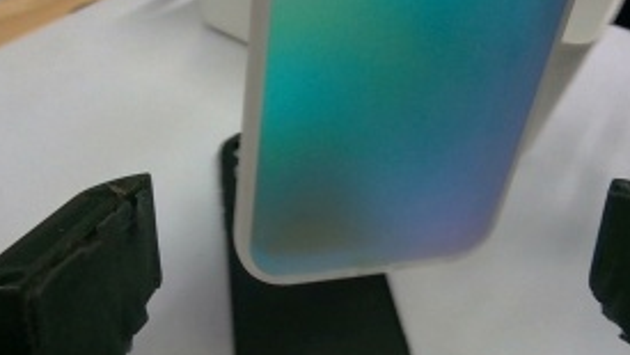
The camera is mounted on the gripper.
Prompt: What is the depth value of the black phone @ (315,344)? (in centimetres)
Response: The depth of the black phone @ (315,344) is 22.0 centimeters.

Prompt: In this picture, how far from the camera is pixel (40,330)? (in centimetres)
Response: The camera is separated from pixel (40,330) by 6.2 centimeters.

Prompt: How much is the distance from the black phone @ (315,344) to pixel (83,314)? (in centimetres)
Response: Pixel (83,314) lies at a distance from the black phone @ (315,344) of about 16.2 centimeters.

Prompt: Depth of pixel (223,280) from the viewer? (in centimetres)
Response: Relative to the camera, pixel (223,280) sits at a depth of 24.9 centimeters.

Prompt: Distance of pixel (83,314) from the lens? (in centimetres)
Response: From the viewpoint of this photo, pixel (83,314) is 7.1 centimeters away.

